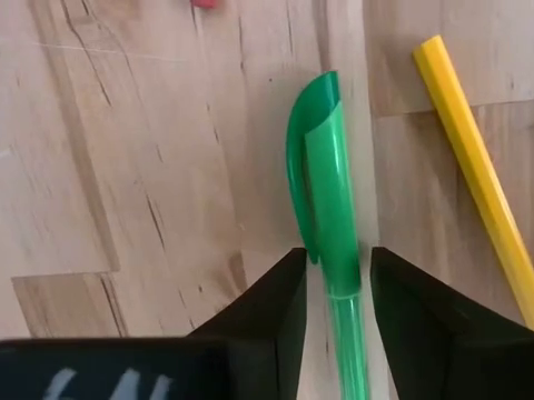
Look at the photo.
Quick one: is the yellow pencil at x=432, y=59 leftward of the tool tip?
[A] Yes [B] No
Answer:
B
Where along the depth axis is the yellow pencil, counting from the camera?
[A] 9.2 cm [B] 4.6 cm
Answer:
A
How far left or right, up or down, and forward or back must the fingertips move to reach the green pen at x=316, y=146?
[A] 0.9 cm to the left, then 3.5 cm down, then 0.1 cm forward [B] 0.9 cm to the left, then 3.5 cm up, then 0.1 cm forward
Answer:
B
